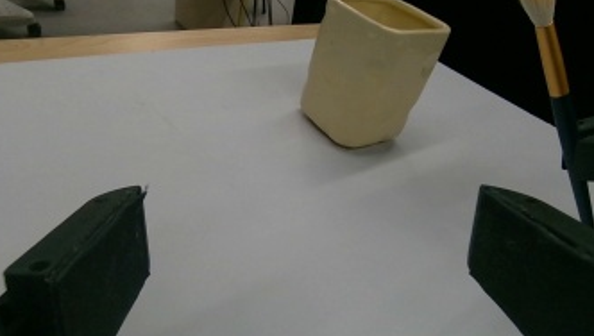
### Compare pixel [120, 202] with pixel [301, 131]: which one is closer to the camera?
Pixel [120, 202] is nearer the lens.

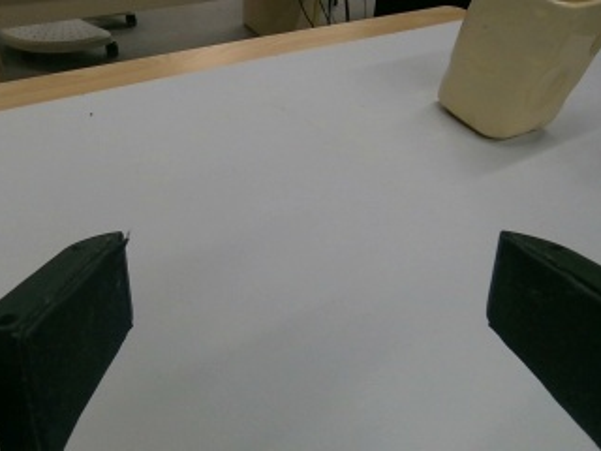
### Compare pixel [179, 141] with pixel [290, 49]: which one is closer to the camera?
Pixel [179, 141] is nearer the lens.

